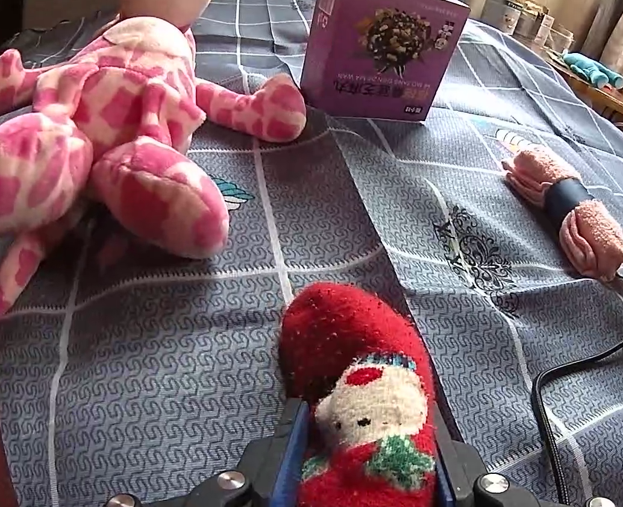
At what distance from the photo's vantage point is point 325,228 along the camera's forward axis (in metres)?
0.184

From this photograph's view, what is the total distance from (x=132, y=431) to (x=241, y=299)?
6.8 cm

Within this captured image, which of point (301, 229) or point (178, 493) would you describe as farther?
point (301, 229)

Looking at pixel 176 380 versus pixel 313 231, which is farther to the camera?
pixel 313 231

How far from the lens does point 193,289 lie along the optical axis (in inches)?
5.88

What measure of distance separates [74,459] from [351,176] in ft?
0.592

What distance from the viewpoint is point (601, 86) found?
69.1cm

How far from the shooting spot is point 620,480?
0.314 feet

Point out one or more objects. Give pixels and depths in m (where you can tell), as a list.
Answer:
- navy band (567, 204)
- grey checked tablecloth (150, 365): 0.124 m
- purple box (381, 51): 0.242 m
- black cable (599, 357)
- pink spotted plush toy (108, 129): 0.140 m

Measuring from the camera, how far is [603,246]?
181 mm

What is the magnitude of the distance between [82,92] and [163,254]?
0.085 meters

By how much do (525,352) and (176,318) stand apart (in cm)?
14.9

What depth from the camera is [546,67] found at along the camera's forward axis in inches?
23.03

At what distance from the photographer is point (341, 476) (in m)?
0.076

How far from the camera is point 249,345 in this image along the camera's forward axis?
0.135 m

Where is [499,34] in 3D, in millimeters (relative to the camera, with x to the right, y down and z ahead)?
(363, -480, 605)

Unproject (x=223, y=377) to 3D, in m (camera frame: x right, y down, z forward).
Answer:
(-0.032, 0.043, 0.124)

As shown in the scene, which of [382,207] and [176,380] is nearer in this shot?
[176,380]
